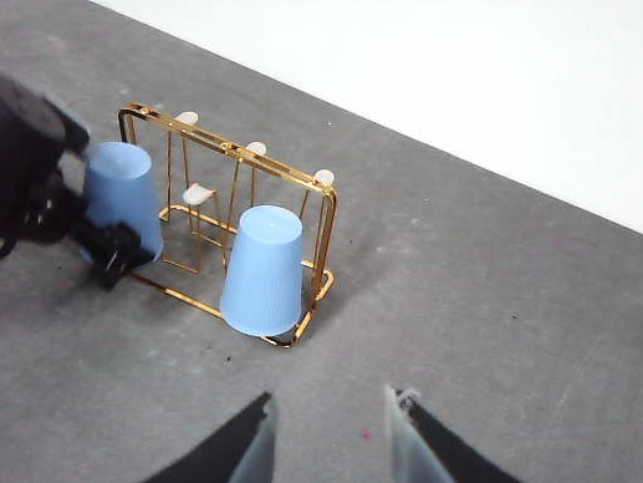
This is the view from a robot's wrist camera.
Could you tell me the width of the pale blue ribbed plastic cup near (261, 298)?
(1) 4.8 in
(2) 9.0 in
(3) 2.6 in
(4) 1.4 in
3
